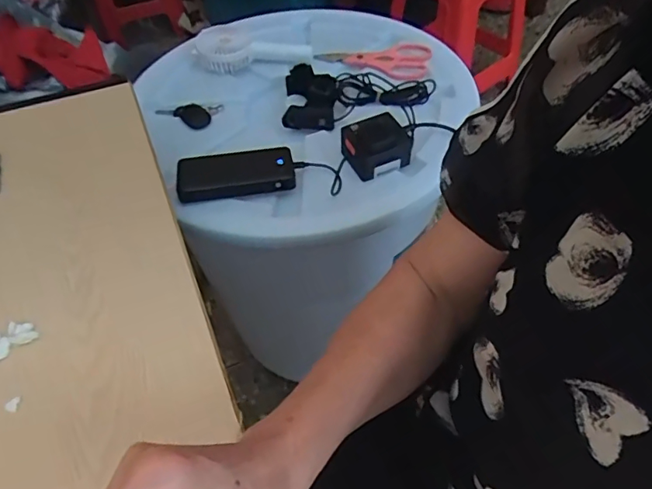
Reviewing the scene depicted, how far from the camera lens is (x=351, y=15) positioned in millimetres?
997

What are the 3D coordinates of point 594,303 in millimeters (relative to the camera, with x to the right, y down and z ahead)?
(133, 30, 251)

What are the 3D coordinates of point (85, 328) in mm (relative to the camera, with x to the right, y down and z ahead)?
(-214, 75, 448)

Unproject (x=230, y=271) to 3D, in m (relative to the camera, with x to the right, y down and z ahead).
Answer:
(-0.173, 0.048, 0.908)

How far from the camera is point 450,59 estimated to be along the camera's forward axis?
2.830 ft

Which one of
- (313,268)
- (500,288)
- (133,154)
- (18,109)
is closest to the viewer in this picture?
(500,288)

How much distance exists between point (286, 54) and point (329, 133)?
231 mm

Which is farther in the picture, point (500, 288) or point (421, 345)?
point (421, 345)

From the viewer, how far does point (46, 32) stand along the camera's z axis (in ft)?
3.833

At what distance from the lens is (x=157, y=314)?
47.2 centimetres

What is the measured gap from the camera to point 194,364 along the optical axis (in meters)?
0.429

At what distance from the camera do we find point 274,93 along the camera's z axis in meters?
0.887

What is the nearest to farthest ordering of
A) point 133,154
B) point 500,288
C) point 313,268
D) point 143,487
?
1. point 143,487
2. point 500,288
3. point 133,154
4. point 313,268

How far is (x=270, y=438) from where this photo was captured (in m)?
0.289

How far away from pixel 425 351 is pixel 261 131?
1.702 ft

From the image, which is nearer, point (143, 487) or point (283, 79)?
point (143, 487)

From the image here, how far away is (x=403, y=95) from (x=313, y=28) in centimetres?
28.8

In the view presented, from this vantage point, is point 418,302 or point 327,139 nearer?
point 418,302

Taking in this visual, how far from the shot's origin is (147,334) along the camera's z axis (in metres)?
0.454

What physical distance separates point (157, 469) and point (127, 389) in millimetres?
211

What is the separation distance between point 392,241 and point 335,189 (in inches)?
7.45

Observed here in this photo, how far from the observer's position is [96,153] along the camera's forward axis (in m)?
0.690

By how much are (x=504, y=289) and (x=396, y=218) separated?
1.148 ft
